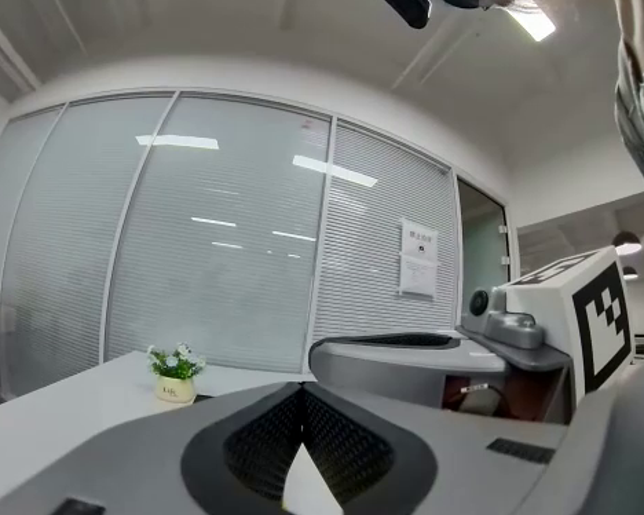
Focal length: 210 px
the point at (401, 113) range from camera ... 163 cm
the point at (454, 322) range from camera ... 139 cm
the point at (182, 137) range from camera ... 104 cm
